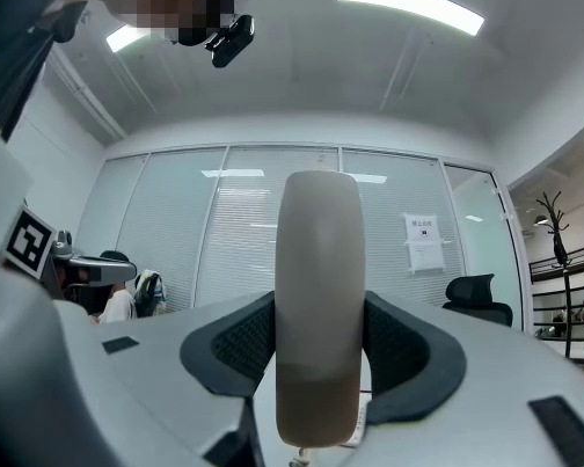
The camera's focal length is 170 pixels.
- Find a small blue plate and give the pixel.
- No small blue plate visible.
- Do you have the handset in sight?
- Yes.
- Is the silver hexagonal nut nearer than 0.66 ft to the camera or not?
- Not in frame.
